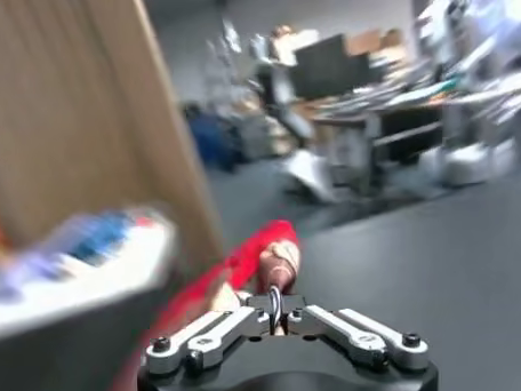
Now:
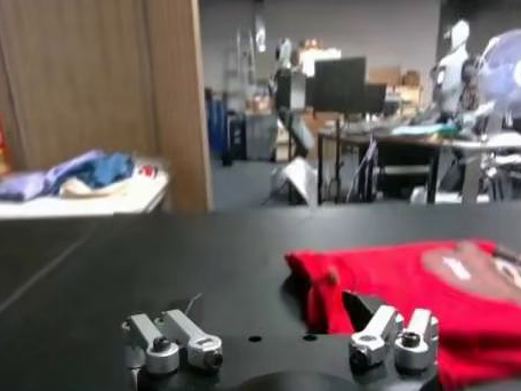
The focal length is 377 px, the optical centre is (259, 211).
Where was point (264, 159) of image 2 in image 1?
[265, 157]
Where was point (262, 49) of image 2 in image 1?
[236, 48]
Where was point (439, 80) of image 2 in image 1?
[424, 34]
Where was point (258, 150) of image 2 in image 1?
[257, 150]
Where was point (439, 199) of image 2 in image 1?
[456, 157]
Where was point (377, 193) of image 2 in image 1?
[391, 164]
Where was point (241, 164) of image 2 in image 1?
[243, 166]
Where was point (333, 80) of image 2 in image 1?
[315, 65]
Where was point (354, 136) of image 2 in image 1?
[350, 116]
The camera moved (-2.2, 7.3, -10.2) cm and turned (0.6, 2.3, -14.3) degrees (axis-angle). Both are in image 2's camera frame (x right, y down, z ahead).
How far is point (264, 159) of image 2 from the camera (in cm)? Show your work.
Same point in image 1: (265, 157)
Lens distortion: small
Corrected for the turn = (265, 157) rotated by (-0.6, -2.3, 14.3) degrees = (263, 162)
Shift in y = 162 - 159 = 3 px, too small to triangulate
Estimated depth ~ 672.5 cm
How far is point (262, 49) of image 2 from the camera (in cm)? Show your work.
Same point in image 1: (236, 48)
Lens distortion: small
Corrected for the turn = (236, 48) rotated by (-0.6, -2.3, 14.3) degrees = (261, 50)
Shift in x = 261 - 262 = -1 px, too small to triangulate
Estimated depth ~ 754.9 cm
